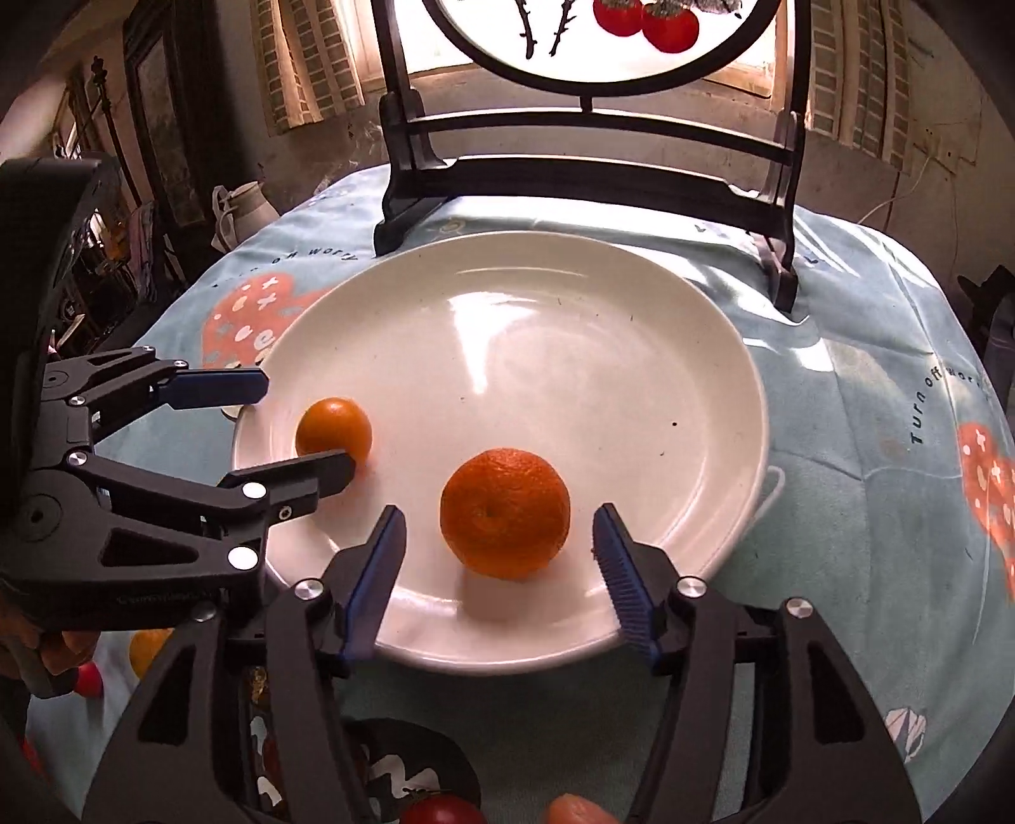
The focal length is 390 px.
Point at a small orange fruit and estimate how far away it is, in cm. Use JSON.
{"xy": [505, 504], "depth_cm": 11.9}
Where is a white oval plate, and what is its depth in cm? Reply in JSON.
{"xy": [569, 350], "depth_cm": 21.0}
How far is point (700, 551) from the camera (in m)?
0.11
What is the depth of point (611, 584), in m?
0.10
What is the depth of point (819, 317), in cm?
21.3
